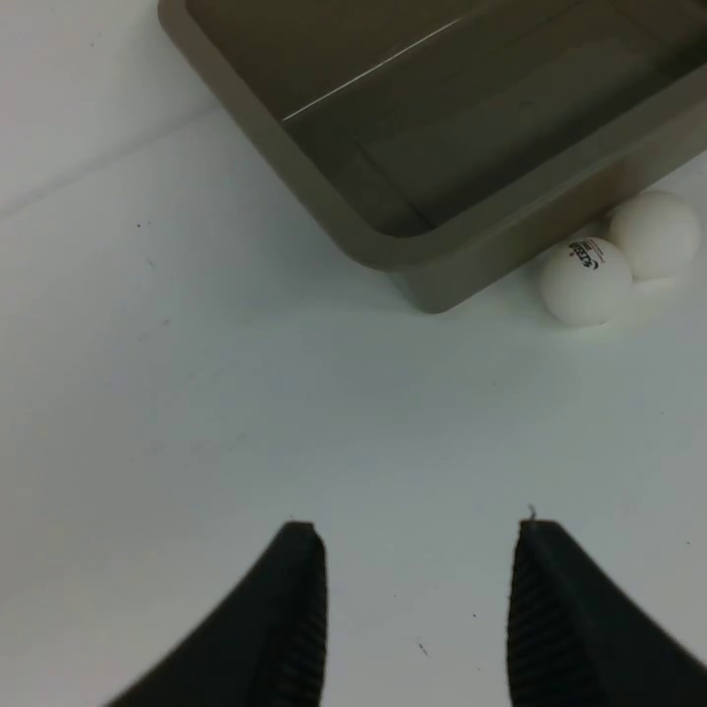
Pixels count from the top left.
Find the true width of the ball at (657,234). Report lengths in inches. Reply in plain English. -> The width across the ball at (657,234) works out to 1.4 inches.
